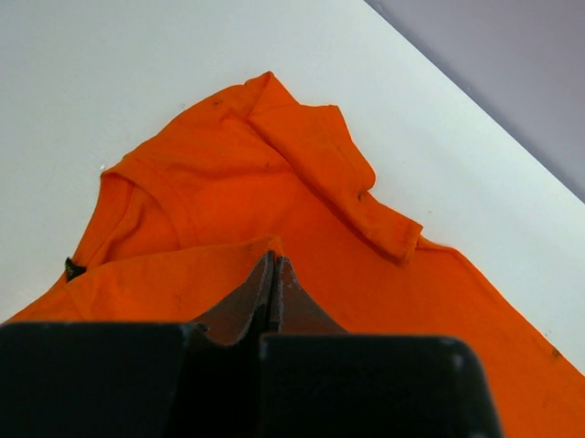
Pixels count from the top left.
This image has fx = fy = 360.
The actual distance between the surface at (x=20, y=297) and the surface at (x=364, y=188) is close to 27.5 centimetres.
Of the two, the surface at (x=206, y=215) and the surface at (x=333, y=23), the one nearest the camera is the surface at (x=206, y=215).
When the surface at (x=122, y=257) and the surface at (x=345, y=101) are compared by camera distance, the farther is the surface at (x=345, y=101).
